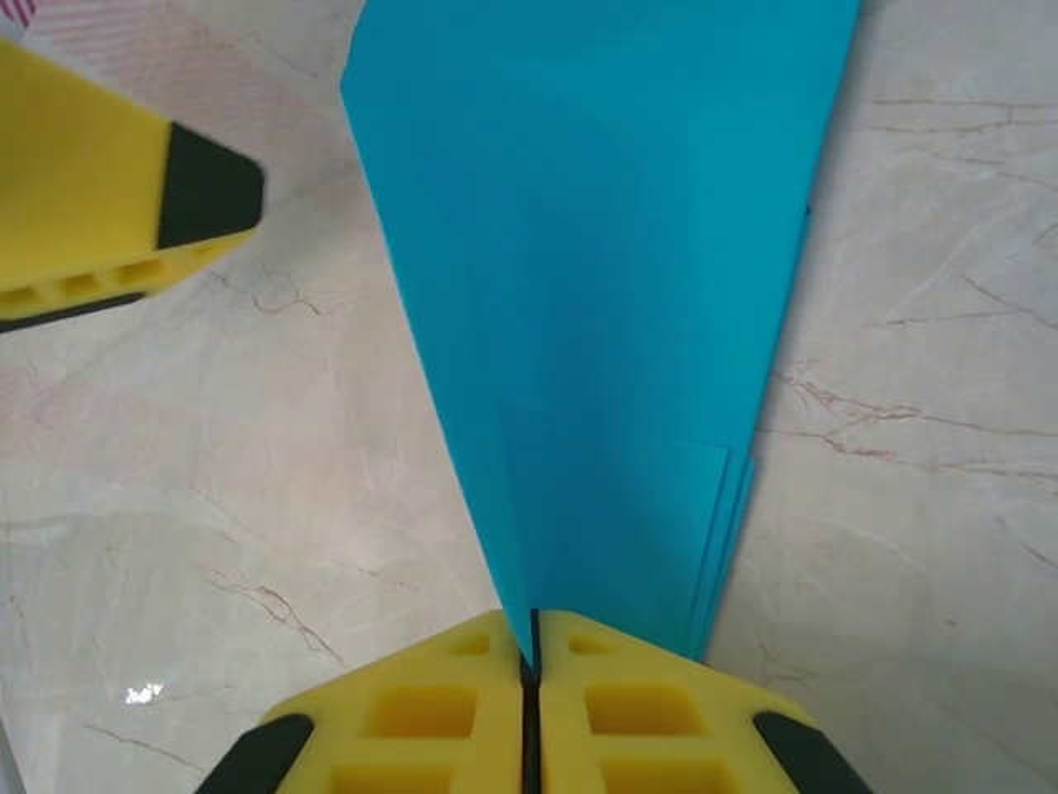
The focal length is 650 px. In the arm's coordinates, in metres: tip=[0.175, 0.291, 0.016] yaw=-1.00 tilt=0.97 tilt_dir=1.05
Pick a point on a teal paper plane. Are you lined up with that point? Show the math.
Teal paper plane: at (597, 300)
Going straight down, the gripper lands at: (565, 644)
Gap right in the picture: about 0.011 m
Gap up in the picture: about 0.054 m
Picture right, in the arm's axes = (cos(yaw), sin(yaw)) = (cos(-1.00), sin(-1.00)) = (0.540, -0.841)
Picture up, in the arm's axes = (-sin(yaw), cos(yaw)) = (0.841, 0.540)
Move = gap right * picture right + gap up * picture up = 0.011 * (0.540, -0.841) + 0.054 * (0.841, 0.540) = (0.051, 0.020) m
Goal = tip + move = (0.175, 0.291) + (0.051, 0.020) = (0.226, 0.311) m
Length of the move = sqrt(0.051^2 + 0.020^2) = 0.055 m
Lined up (within 0.02 m)? 0.055 >= 0.02, so no
